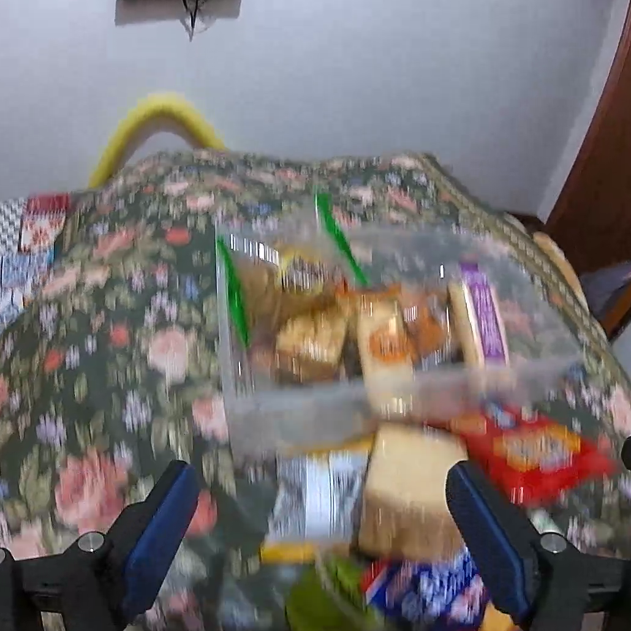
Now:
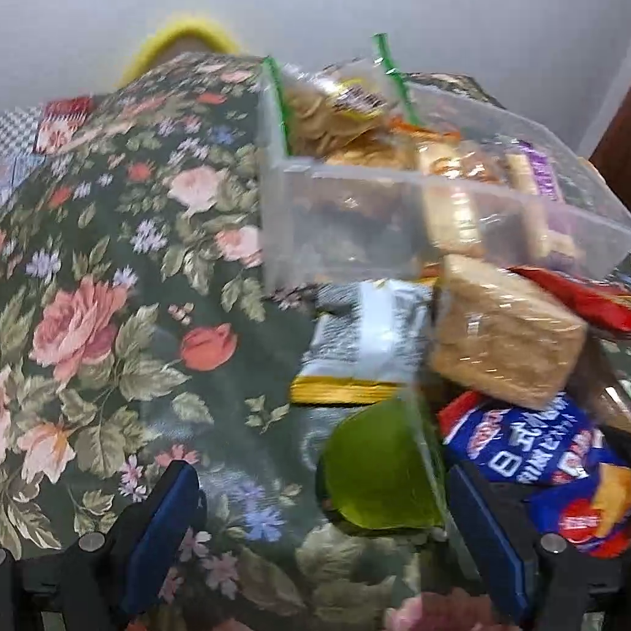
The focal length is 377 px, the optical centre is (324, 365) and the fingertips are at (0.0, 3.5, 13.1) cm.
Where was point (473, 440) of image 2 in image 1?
[391, 589]
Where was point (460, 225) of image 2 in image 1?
[397, 395]
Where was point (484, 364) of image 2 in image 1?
[394, 540]
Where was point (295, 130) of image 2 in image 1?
[249, 307]
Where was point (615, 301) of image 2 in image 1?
[527, 454]
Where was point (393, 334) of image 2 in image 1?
[332, 510]
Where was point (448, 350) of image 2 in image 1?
[366, 533]
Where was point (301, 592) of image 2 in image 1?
out of view
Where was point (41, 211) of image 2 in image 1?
[39, 372]
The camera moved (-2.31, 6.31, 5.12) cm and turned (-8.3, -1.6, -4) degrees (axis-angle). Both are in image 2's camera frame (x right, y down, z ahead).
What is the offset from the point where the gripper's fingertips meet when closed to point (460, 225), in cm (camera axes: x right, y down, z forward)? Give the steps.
Match in image 1: (397, 395)
Lens distortion: too large to triangulate
Depth ≈ 16.3 cm
Right of the camera ≈ 6.5 cm
Down from the camera ≈ -6.7 cm
Offset = (right, down, depth) - fingertips = (6.5, -6.7, 16.3) - (0.0, 3.5, 13.1) = (6.5, -10.2, 3.2) cm
Between the fingers? no
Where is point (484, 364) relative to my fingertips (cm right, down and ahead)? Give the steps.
Match in image 1: (394, 540)
Lens distortion: too large to triangulate
Depth ≈ 12.5 cm
Right of the camera ≈ 5.7 cm
Down from the camera ≈ -0.1 cm
Offset = (right, down, depth) - fingertips = (5.7, -0.1, 12.5) - (0.0, 3.5, 13.1) = (5.7, -3.6, -0.6) cm
Between the fingers? no
